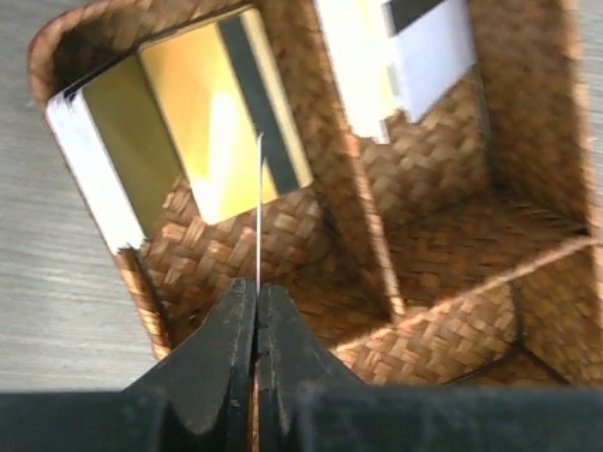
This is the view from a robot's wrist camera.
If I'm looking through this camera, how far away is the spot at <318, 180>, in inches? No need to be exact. That's 11 in.
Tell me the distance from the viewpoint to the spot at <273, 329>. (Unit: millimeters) Around 105 mm.
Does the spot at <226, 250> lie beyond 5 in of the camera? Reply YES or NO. YES.
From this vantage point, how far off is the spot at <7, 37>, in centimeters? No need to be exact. Roughly 24 cm.
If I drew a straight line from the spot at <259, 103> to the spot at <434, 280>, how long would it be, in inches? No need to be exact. I get 4 in.
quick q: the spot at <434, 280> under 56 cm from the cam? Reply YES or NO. YES.
